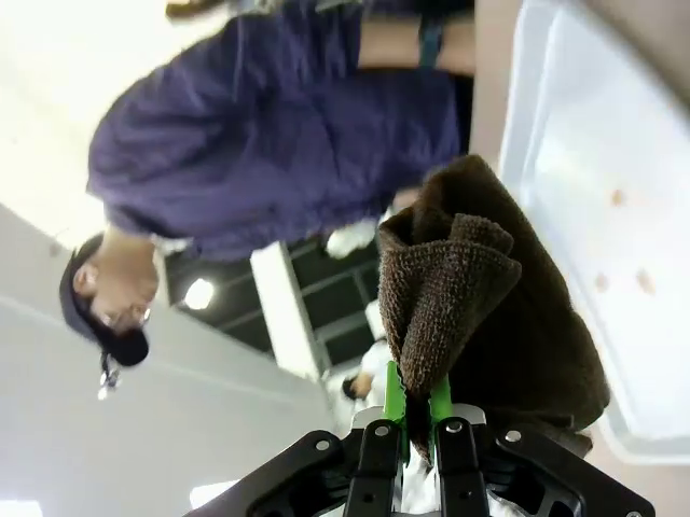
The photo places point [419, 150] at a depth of 60 cm.
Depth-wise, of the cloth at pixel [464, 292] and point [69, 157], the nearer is the cloth at pixel [464, 292].
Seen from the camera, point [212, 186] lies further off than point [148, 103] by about 9 cm.
